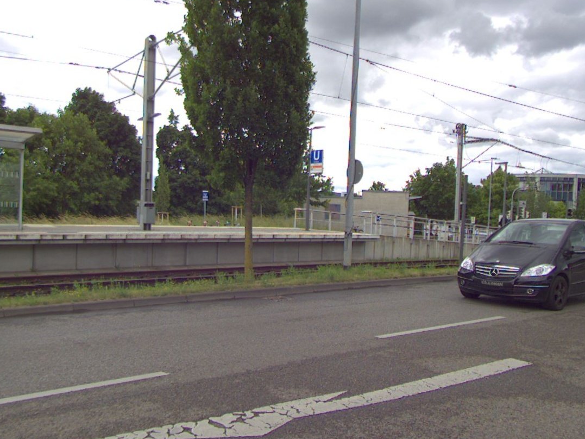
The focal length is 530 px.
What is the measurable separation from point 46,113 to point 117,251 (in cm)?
2482

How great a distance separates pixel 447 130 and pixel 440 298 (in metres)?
27.2

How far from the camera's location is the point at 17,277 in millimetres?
12056

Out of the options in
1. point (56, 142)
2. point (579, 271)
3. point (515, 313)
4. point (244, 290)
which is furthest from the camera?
point (56, 142)

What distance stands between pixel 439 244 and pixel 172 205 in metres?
25.5

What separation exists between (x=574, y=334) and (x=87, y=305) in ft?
22.6

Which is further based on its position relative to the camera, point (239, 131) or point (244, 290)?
point (239, 131)

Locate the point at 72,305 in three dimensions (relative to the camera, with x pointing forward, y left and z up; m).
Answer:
(7.85, 3.37, -1.27)

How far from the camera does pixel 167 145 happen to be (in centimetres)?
4849

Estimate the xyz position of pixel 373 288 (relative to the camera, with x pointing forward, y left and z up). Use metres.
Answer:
(11.35, -1.63, -1.36)

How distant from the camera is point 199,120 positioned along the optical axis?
11041 millimetres

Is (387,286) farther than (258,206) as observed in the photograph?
No

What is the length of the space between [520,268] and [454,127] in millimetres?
31916

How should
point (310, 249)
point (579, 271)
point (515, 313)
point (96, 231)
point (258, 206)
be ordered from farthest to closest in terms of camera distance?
point (258, 206) > point (310, 249) > point (96, 231) > point (579, 271) > point (515, 313)

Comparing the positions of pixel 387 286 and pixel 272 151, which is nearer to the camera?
pixel 387 286

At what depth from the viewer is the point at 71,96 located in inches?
1605

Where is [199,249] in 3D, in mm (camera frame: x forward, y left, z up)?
(17340, 3071, -941)

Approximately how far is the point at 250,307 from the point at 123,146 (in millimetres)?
33446

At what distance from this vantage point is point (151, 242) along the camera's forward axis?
53.1ft

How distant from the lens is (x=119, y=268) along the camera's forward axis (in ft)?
46.2

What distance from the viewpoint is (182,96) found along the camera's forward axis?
1187 centimetres

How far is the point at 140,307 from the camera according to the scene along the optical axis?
26.4 feet

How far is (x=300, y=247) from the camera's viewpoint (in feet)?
66.6
